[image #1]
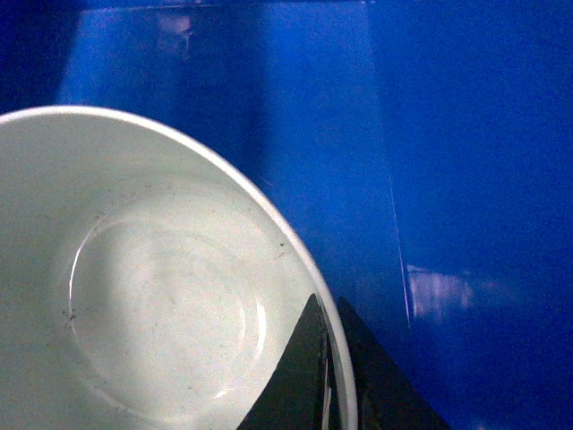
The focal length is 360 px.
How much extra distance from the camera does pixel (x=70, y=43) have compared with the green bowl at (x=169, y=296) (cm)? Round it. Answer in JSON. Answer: {"estimate_cm": 13}
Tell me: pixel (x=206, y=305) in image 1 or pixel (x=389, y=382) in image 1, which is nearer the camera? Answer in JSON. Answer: {"estimate": "pixel (x=389, y=382) in image 1"}
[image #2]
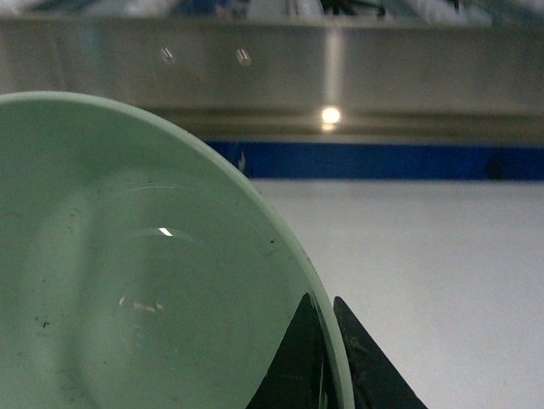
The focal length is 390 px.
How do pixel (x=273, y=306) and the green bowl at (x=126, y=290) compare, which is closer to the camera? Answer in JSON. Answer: {"estimate": "pixel (x=273, y=306)"}
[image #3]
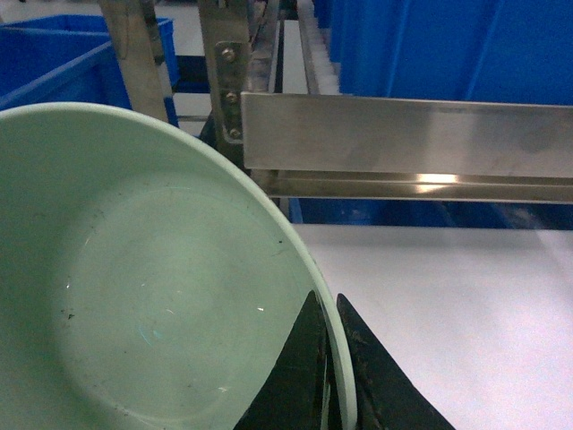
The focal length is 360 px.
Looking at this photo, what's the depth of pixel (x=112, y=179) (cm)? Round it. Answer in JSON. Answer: {"estimate_cm": 10}
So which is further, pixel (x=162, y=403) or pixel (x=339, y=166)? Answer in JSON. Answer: {"estimate": "pixel (x=339, y=166)"}
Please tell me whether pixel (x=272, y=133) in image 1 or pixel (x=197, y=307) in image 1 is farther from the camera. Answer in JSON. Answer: {"estimate": "pixel (x=272, y=133) in image 1"}
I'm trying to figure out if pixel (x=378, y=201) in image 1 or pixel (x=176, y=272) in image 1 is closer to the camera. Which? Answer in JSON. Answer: {"estimate": "pixel (x=176, y=272) in image 1"}
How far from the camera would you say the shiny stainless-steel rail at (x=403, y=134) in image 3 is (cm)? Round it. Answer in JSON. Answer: {"estimate_cm": 31}
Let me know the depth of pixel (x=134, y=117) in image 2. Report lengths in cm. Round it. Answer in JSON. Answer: {"estimate_cm": 8}
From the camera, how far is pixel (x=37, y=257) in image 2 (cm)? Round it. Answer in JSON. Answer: {"estimate_cm": 12}
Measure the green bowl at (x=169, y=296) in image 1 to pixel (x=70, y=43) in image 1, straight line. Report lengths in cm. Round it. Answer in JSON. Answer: {"estimate_cm": 23}
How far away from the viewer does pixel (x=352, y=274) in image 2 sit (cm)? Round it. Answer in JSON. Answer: {"estimate_cm": 36}
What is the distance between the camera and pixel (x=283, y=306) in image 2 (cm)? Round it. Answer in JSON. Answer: {"estimate_cm": 10}
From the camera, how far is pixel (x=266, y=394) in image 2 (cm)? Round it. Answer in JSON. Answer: {"estimate_cm": 6}
